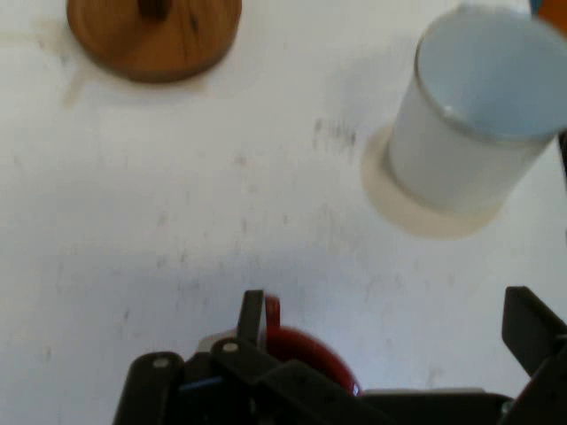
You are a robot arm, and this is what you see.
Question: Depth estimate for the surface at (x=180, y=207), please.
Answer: It's 40.0 cm away.

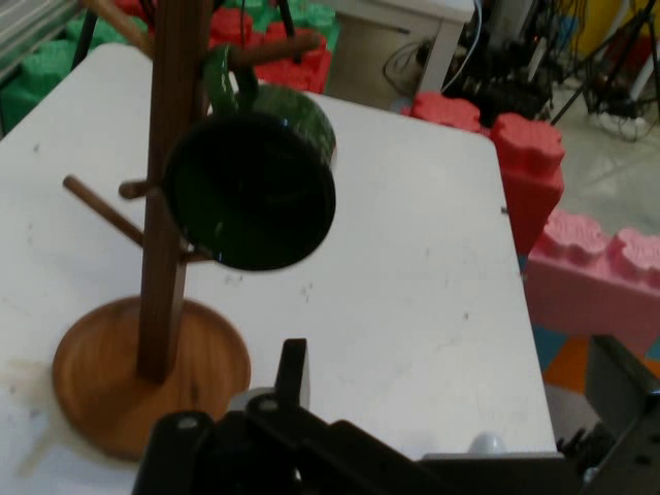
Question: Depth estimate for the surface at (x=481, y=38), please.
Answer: It's 226.9 cm away.

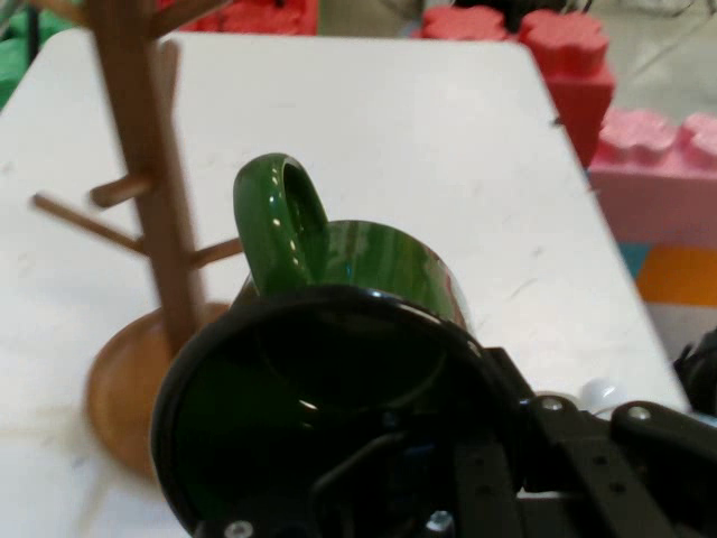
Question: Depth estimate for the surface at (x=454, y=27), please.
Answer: It's 100.6 cm away.

